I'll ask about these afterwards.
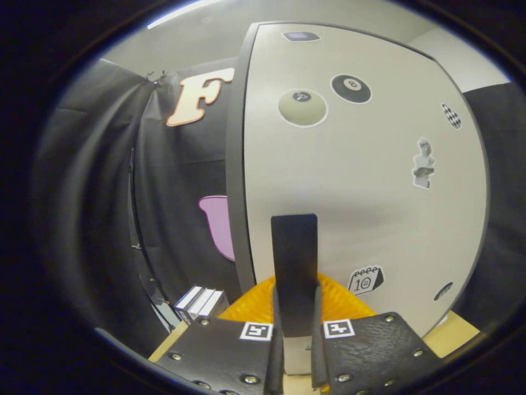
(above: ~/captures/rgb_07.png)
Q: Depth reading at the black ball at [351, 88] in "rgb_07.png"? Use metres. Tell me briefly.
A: 0.131 meters, roughly.
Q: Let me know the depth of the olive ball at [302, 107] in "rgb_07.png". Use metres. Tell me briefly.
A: It's 0.138 meters away.
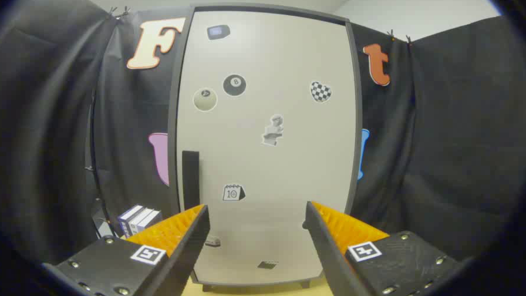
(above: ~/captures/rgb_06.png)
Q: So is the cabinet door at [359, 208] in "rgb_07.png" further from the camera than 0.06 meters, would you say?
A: yes
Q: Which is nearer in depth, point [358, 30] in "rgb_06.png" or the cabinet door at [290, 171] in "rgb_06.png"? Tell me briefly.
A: Looks like the cabinet door at [290, 171] in "rgb_06.png".
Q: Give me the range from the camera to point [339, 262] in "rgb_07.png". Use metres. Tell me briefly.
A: I'd estimate 0.139 meters.
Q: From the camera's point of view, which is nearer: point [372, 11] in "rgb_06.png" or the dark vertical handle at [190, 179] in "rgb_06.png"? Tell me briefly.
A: Should be the dark vertical handle at [190, 179] in "rgb_06.png".
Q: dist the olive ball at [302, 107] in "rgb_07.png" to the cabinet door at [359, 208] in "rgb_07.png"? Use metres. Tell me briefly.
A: My estimate is 0.114 meters.
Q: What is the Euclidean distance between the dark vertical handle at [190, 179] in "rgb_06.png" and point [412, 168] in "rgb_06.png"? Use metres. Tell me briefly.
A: Just about 1.200 meters.
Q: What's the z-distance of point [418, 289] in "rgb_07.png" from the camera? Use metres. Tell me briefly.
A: 0.131 meters.
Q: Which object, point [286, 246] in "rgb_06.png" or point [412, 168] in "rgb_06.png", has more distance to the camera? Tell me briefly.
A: Point [412, 168] in "rgb_06.png" is further away.
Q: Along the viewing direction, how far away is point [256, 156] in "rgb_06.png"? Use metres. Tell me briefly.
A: It's about 0.347 meters away.
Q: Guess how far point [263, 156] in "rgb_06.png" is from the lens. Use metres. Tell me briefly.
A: Close to 0.348 meters.
